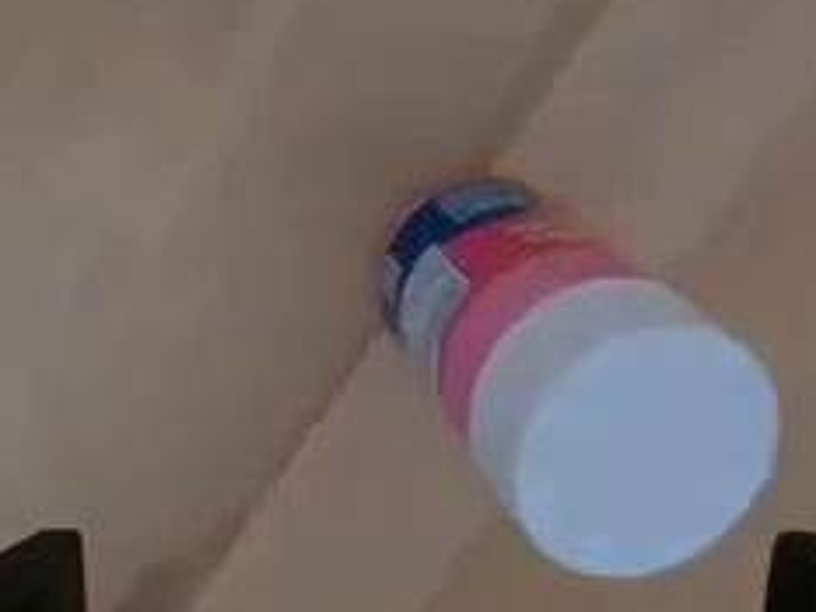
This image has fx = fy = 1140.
1. Can you tell whether the pink bottle is broader than 70 mm?
Nope.
2. Need depth of the pink bottle from the camera. [millimeters] No need to be exact.
146 mm.
